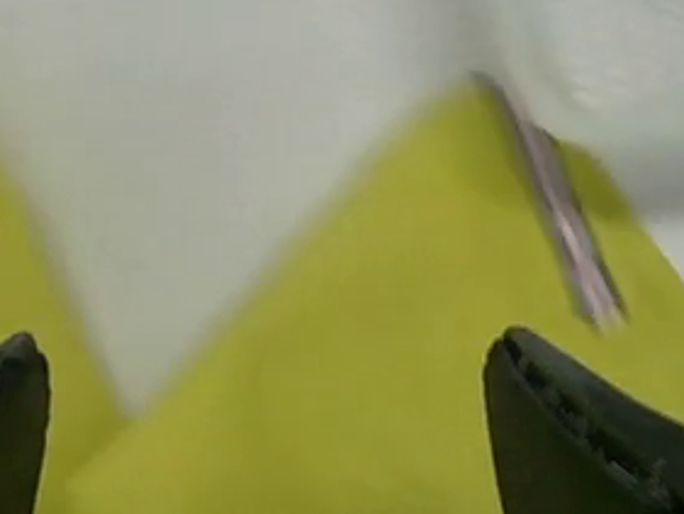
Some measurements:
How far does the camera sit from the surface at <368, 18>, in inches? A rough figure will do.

18 in

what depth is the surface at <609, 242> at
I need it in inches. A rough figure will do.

16 in

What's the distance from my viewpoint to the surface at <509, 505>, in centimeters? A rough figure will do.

14 cm

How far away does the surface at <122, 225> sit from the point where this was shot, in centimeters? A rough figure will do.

45 cm

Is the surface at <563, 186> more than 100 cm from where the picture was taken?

No

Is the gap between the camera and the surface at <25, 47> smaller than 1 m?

Yes

